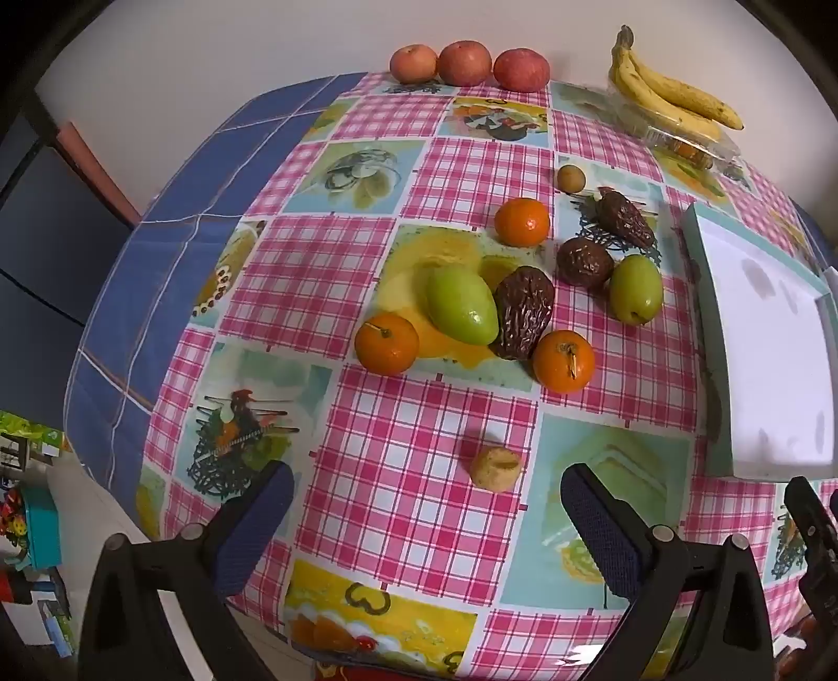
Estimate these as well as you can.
Q: Can you estimate how far the green fruit @ (461, 304) is from the orange @ (522, 221) in inches?
A: 3 in
Q: is the green fruit @ (461, 304) thinner than 3 in across
A: Yes
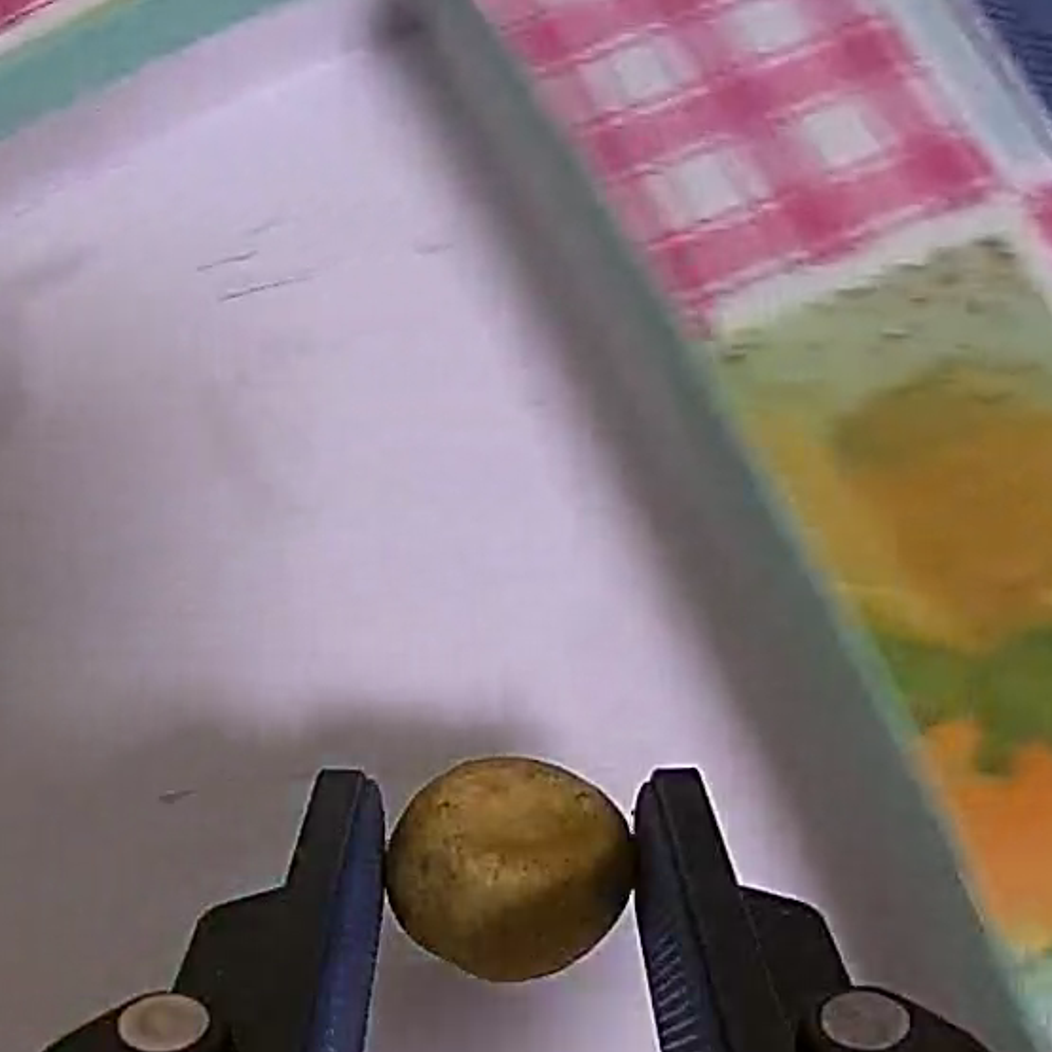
Q: is the kiwi @ (505, 859) thinner than 2 in across
A: Yes
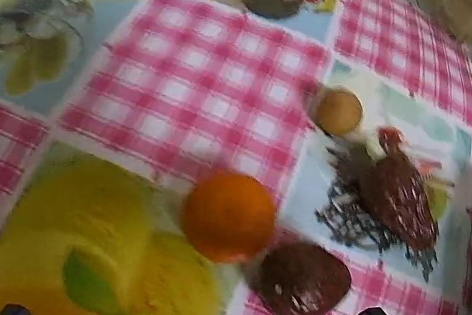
Q: is the small orange fruit @ (230, 213) thinner than 0.7 in across
A: No
